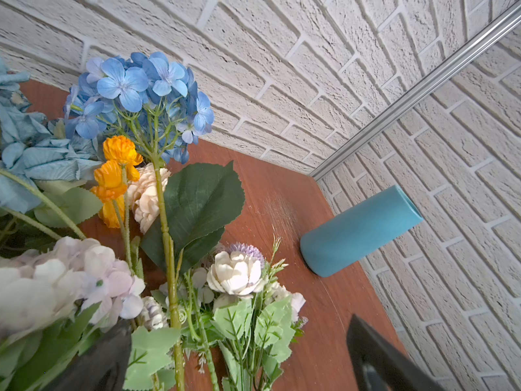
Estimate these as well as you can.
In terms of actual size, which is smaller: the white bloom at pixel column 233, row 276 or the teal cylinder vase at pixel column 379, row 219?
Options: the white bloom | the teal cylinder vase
the white bloom

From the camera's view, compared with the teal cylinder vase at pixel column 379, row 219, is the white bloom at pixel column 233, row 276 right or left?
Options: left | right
left

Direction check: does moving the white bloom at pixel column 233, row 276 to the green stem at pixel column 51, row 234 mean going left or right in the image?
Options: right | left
left

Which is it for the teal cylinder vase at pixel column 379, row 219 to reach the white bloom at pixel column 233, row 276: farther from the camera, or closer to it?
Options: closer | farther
closer

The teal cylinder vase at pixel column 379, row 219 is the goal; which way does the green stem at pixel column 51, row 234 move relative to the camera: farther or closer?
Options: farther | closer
farther

